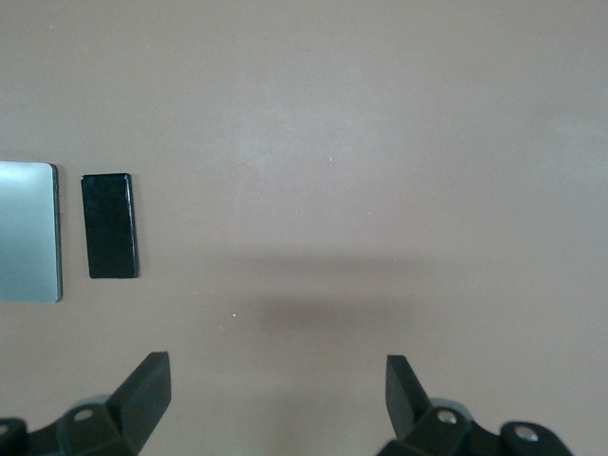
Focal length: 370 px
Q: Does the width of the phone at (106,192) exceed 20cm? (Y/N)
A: N
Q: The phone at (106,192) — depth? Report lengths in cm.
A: Approximately 54.2cm
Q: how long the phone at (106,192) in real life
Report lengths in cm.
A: Approximately 15.6cm
